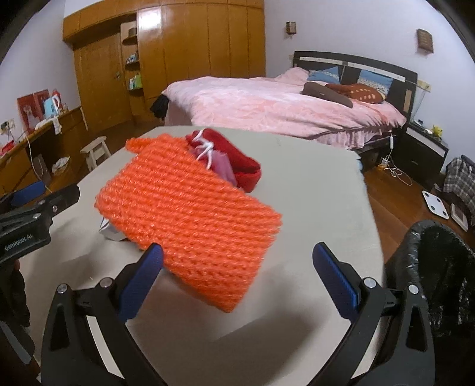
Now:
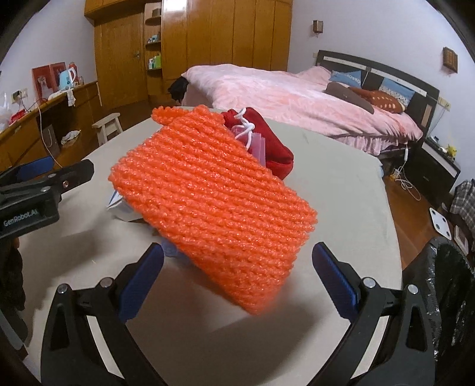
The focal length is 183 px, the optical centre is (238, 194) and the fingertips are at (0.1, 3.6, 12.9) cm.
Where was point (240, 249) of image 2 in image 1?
[206, 254]
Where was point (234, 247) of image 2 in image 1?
[200, 253]
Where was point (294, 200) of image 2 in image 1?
[254, 207]
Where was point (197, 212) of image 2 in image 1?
[166, 226]
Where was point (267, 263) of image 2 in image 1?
[232, 265]
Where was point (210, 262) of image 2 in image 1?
[179, 267]
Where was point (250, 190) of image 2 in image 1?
[212, 202]
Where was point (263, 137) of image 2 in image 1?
[225, 152]
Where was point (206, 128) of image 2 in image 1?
[169, 153]
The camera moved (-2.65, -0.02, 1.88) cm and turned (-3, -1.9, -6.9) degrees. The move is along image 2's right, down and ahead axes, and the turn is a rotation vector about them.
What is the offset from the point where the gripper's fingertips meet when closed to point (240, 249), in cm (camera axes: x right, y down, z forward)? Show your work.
Match in image 1: (206, 254)
Lens distortion: too large to triangulate
Depth by eye ~ 11.8 cm
Right of the camera = (x - centre x) * depth / focal length = (240 - 238) * 11.8 / 183 = 0.1 cm
Down from the camera = (y - centre y) * depth / focal length = (249 - 194) * 11.8 / 183 = 3.5 cm
Offset = (right, down, depth) - fingertips = (0.1, 3.5, 11.8) - (0.1, 3.6, 12.9) = (0.0, -0.1, -1.1) cm
Is that point where the fingertips would close? yes
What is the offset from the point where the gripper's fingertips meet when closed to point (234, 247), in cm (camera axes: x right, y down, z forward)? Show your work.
Match in image 1: (200, 253)
Lens distortion: small
Corrected for the turn = (200, 253) rotated by (3, 1.9, 6.9) degrees = (201, 238)
Shift in x = 201 - 234 = -33 px
Pixels from centre = 201 - 238 = -37 px
Depth = (focal length * move right - pixels from centre * move ahead) / shift = (183 * (-2.65) - (-37) * 1.88) / (-33) = (-484.95 - (-69.56)) / (-33) = -415.39 / (-33) = 12.6 cm
Right of the camera ~ -0.3 cm
Down from the camera ~ 3.8 cm
Offset = (right, down, depth) - fingertips = (-0.3, 3.8, 12.6) - (0.1, 3.6, 12.9) = (-0.4, 0.2, -0.3) cm
Is that point where the fingertips would close? yes
